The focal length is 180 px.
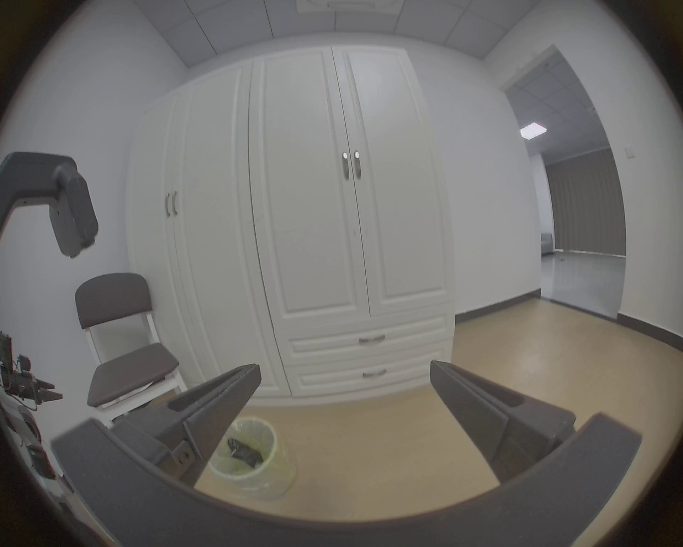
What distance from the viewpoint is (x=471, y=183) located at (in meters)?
1.206

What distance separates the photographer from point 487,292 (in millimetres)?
1348

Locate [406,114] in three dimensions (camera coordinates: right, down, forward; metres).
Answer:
(0.279, -0.685, 0.612)

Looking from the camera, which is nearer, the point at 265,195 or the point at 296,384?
the point at 265,195

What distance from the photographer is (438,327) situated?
754 mm

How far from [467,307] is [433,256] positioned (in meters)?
1.004

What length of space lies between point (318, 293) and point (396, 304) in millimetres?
315

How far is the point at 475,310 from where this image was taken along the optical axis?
1365 millimetres

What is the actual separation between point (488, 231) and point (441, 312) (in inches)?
42.59

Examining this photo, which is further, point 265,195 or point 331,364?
point 331,364

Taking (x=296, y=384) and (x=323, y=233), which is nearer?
(x=323, y=233)

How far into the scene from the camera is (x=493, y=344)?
38.45 inches

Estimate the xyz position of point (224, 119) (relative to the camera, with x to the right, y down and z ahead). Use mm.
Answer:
(-514, -677, 568)

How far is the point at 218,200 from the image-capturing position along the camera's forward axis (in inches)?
24.53

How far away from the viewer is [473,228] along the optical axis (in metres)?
1.258

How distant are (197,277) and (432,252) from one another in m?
0.991

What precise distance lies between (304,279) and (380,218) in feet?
1.208

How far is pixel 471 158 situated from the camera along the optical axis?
117.4cm

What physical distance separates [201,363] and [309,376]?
0.553m

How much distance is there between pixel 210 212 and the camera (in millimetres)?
627

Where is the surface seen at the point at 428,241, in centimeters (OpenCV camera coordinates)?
(35.2, -12.9, 69.9)
